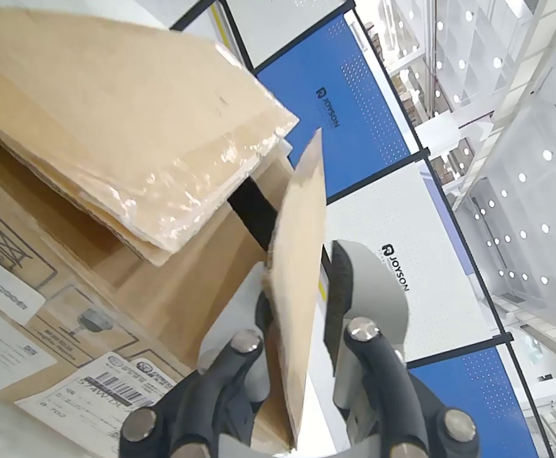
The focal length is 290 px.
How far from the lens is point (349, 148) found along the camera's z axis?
249.1 cm

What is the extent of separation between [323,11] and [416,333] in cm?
284.9

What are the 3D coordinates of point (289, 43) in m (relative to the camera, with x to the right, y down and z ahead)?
(0.082, -1.662, 2.822)

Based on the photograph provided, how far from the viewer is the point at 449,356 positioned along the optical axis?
1.970m

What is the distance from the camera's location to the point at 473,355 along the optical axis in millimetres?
1896

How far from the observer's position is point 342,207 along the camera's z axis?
248.0 cm

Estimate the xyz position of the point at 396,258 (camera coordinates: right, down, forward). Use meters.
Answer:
(0.904, 0.271, 2.227)

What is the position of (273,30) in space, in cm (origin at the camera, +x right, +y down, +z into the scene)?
(-6.3, -182.7, 291.1)

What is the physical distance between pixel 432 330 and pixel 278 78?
2.565 meters

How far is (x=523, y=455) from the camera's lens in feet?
5.457

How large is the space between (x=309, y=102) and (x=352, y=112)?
425 millimetres

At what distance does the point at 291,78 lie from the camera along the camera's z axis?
2.798 m

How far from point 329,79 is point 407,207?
131.3 cm

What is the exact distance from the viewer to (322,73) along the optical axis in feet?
8.711

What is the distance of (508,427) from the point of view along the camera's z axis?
173.1cm

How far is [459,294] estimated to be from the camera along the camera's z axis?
198.7cm

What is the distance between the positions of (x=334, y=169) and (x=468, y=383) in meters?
1.939

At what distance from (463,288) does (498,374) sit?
2.072 ft
